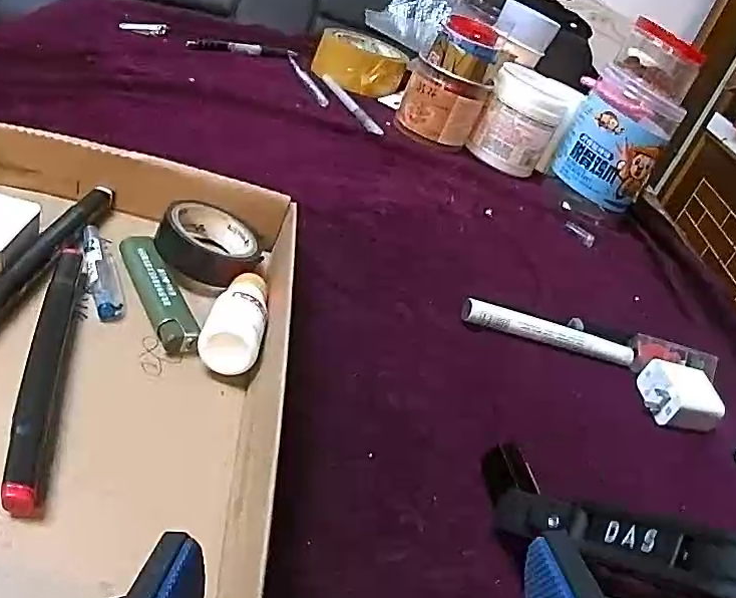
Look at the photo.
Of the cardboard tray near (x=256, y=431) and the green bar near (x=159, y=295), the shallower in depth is the cardboard tray.
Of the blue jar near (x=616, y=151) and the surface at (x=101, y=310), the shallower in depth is the surface at (x=101, y=310).
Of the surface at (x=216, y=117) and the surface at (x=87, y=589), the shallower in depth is the surface at (x=87, y=589).
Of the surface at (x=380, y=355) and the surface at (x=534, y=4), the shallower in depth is the surface at (x=380, y=355).
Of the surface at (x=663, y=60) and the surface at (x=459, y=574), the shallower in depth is the surface at (x=459, y=574).
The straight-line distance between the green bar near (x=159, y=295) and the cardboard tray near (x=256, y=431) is 9.0 centimetres.
